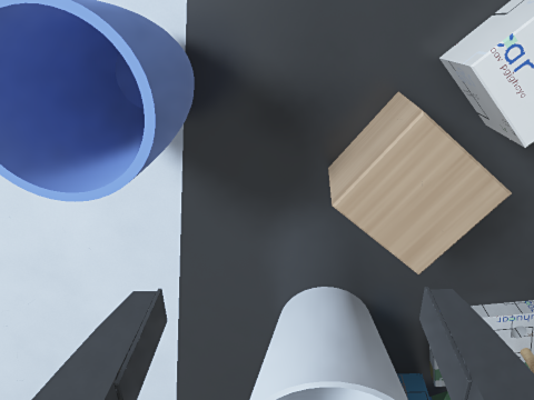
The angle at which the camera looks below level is 66 degrees.
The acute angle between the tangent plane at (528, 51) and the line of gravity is 90 degrees.
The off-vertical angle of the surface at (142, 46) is 1 degree.
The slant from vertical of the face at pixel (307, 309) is 9 degrees.
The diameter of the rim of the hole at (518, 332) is 0.009 metres.
